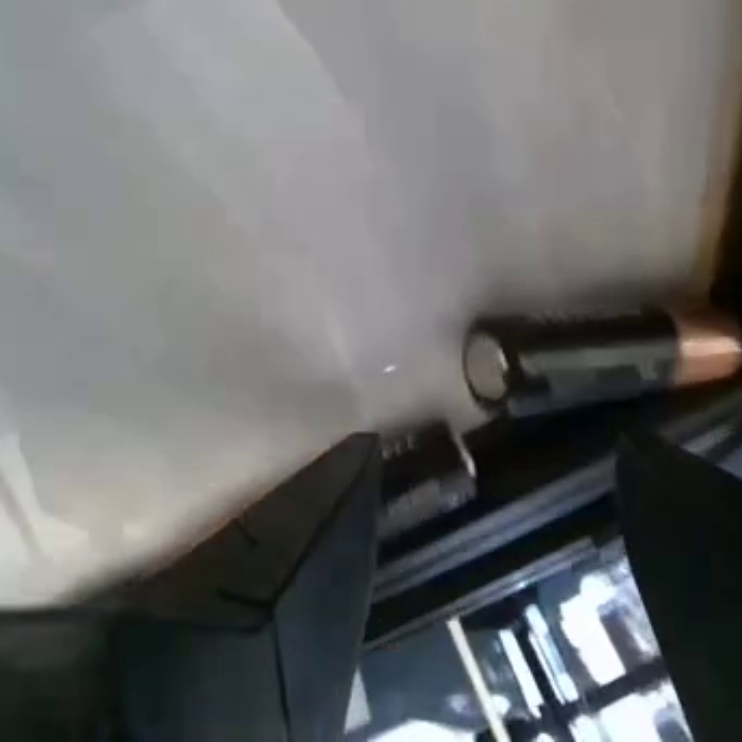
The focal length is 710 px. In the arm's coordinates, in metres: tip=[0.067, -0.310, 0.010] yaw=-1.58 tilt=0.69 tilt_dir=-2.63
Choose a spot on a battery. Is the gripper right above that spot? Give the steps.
Battery: pixel (546, 363)
Spot straight below the gripper: (447, 373)
Gap right in the picture ≈ 0.010 m
Gap up in the picture ≈ 0.015 m
Picture right, in the arm's axes = (cos(yaw), sin(yaw)) = (cos(-1.58), sin(-1.58)) = (-0.009, -1.000)
Picture up, in the arm's axes = (-sin(yaw), cos(yaw)) = (1.000, -0.009)
Move = gap right × picture right + gap up × picture up = 0.010 × (-0.009, -1.000) + 0.015 × (1.000, -0.009) = (0.015, -0.010) m
Target = tip + move = (0.067, -0.310) + (0.015, -0.010) = (0.082, -0.320) m
Distance to move = √(0.015² + (-0.010)²) = 0.018 m
Lined up (within 0.02 m)? 0.018 < 0.02, so yes
